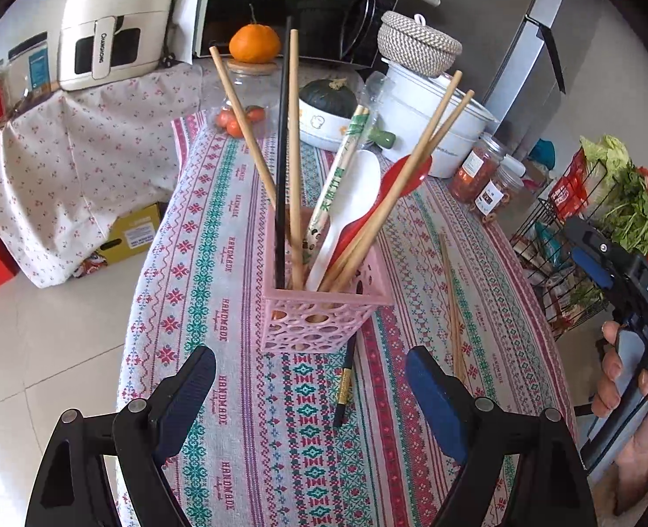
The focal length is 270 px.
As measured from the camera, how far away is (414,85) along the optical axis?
1.220ft

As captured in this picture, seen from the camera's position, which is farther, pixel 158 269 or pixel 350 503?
pixel 158 269

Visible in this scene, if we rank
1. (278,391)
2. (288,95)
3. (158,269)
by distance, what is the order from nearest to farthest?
(288,95) < (278,391) < (158,269)

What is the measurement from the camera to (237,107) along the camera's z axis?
0.139m

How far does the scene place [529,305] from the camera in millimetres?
360

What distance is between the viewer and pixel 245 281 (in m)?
0.254

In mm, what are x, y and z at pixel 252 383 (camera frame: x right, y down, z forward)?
(-57, 97, 198)

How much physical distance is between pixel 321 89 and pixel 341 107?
0.156 ft

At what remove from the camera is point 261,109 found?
434mm

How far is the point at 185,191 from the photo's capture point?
0.299 meters

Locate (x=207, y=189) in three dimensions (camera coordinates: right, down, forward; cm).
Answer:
(-14.6, -9.6, 31.1)

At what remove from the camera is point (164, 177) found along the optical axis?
53.6cm

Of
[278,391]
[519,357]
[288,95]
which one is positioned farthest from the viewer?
[519,357]

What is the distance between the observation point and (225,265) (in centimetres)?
25.7

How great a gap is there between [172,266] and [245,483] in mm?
208

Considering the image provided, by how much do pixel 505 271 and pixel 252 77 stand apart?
0.530m

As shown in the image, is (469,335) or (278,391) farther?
(469,335)

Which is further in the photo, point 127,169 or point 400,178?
point 127,169

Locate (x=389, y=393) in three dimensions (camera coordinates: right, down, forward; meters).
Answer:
(0.062, 0.119, 0.223)

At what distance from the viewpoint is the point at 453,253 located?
38.1 cm

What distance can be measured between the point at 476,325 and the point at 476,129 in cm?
35.0

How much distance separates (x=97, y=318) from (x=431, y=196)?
2.449ft

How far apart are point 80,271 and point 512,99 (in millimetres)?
1164
